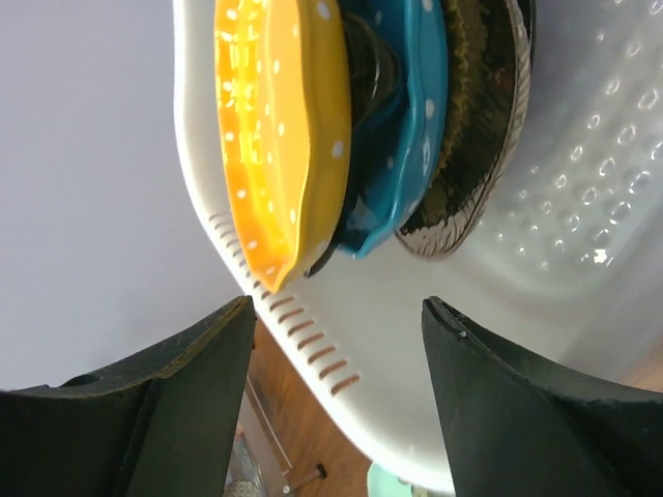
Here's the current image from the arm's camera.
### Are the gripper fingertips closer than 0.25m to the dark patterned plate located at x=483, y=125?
Yes

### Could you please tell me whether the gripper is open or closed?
It is open.

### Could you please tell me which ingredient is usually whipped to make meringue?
Egg whites

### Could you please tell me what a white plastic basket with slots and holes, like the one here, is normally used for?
It is normally used for holding things while letting water drain or air pass through.

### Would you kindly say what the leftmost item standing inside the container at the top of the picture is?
It is a yellow dish with white polka dots and a wavy rim.

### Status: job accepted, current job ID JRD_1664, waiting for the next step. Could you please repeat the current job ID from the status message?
JRD_1664

